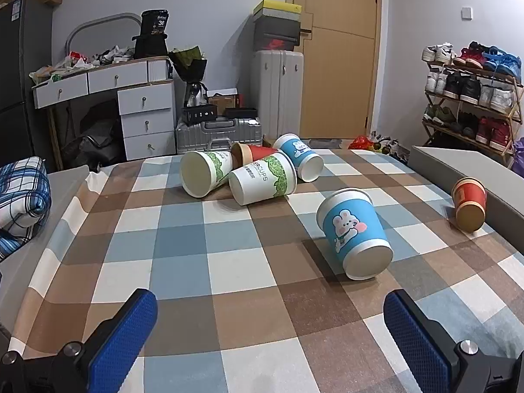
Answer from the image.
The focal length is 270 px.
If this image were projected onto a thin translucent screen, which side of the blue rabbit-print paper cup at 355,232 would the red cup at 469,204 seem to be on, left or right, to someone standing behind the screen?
Left
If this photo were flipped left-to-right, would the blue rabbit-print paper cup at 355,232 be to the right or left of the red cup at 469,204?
Right
